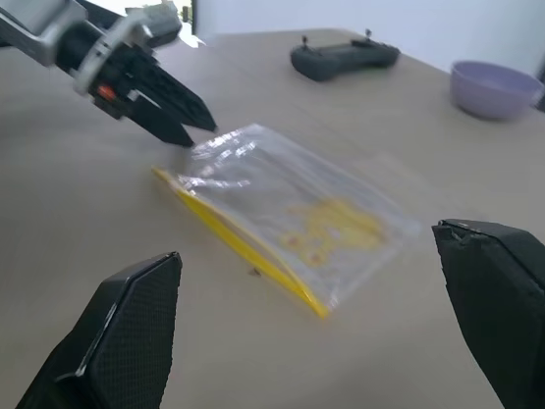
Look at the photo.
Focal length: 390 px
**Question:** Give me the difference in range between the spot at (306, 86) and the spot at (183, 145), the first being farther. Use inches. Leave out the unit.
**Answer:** 7.1

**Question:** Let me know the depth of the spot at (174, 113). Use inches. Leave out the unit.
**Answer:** 13.8

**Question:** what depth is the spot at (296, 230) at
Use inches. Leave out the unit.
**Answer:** 12.2

